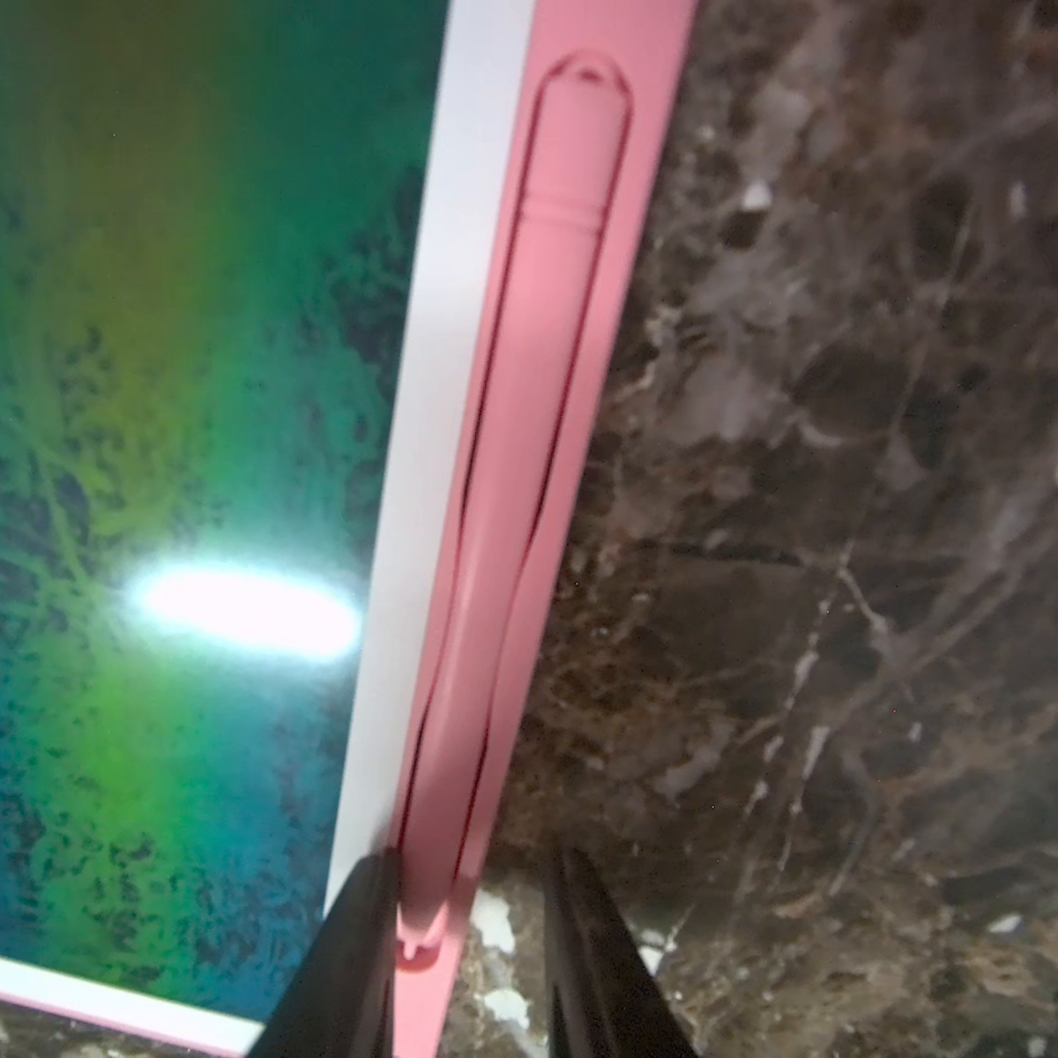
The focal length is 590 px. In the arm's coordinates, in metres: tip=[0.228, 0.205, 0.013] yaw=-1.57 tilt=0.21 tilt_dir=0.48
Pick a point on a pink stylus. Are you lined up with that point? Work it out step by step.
Pink stylus: at (545, 366)
Going straight down, the gripper lands at: (472, 869)
Gap right in the picture ≈ 0.008 m
Gap up in the picture ≈ 0.074 m
Picture right, in the arm's axes = (cos(yaw), sin(yaw)) = (cos(-1.57), sin(-1.57)) = (0.001, -1.000)
Picture up, in the arm's axes = (-sin(yaw), cos(yaw)) = (1.000, 0.001)
Move = gap right × picture right + gap up × picture up = 0.008 × (0.001, -1.000) + 0.074 × (1.000, 0.001) = (0.074, -0.008) m
Goal = tip + move = (0.228, 0.205) + (0.074, -0.008) = (0.302, 0.197) m
Length of the move = √(0.074² + (-0.008)²) = 0.074 m
Lined up (within 0.02 m)? 0.074 ≥ 0.02, so no
